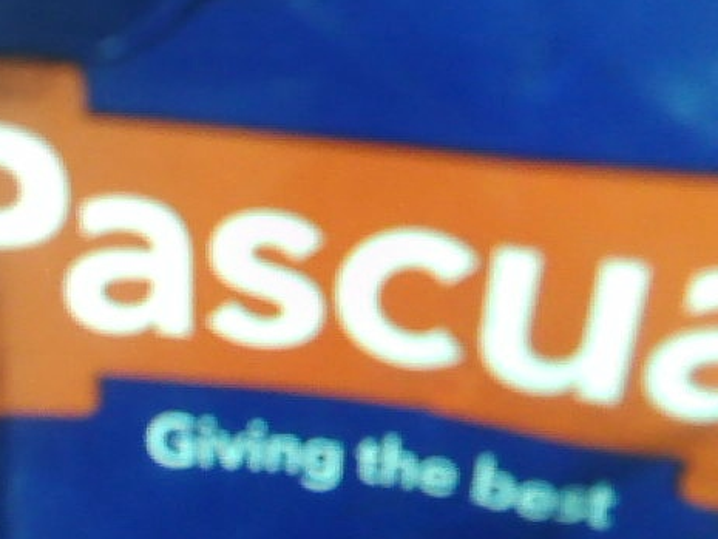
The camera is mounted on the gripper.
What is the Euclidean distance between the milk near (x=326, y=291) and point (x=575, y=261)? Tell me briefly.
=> I get 0.012m.
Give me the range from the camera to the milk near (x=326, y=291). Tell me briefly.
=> 0.038m or so.
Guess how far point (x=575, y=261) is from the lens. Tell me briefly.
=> The depth is 0.037m.
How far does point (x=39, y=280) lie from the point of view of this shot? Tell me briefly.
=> Its depth is about 0.038m.
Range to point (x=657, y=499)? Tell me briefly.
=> Point (x=657, y=499) sits about 0.039m away.
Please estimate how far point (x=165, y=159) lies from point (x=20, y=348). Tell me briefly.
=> Roughly 0.012m in a straight line.
